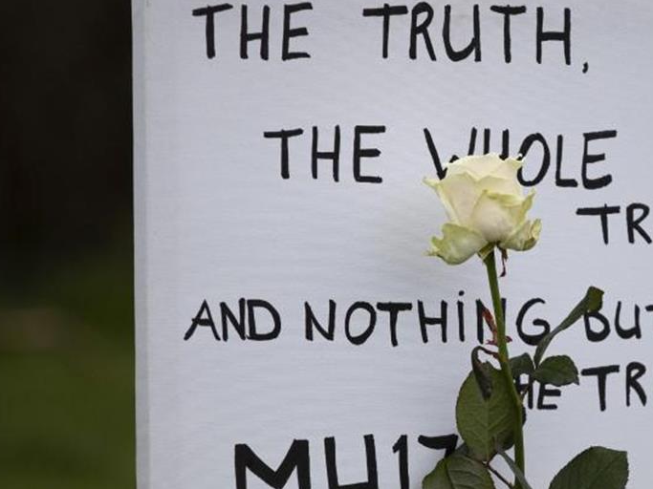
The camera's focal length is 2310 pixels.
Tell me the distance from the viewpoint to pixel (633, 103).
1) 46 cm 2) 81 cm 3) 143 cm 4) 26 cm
3)
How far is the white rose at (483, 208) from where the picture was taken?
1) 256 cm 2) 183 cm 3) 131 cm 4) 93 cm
3)
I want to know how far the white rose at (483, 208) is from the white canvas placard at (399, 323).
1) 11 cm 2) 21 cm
1)
